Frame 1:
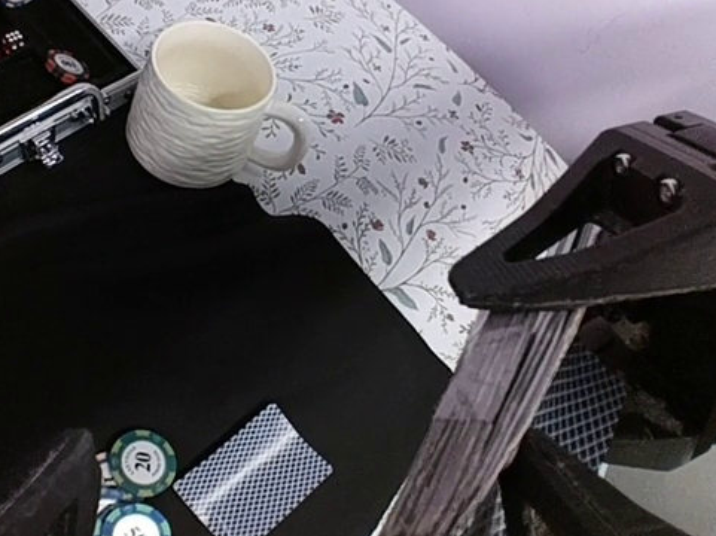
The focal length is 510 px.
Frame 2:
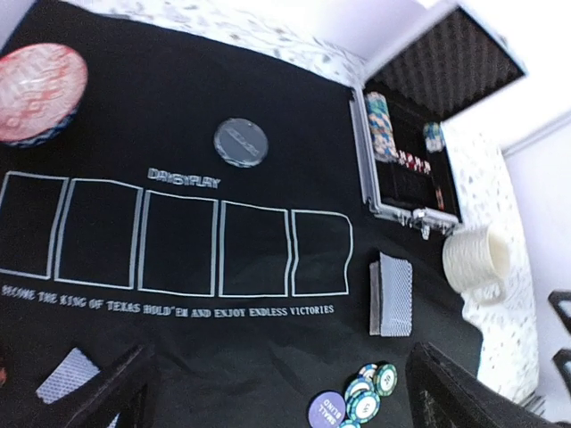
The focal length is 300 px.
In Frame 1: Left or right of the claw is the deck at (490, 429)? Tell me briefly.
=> Pretty sure it's right.
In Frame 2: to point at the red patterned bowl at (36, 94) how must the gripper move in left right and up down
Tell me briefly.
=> 0.226 m to the left and 0.097 m up, roughly.
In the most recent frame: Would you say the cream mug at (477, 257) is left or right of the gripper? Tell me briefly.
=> It's right for the cream mug at (477, 257).
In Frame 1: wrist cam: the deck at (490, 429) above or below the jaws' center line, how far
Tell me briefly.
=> Offset is 0.011 m up.
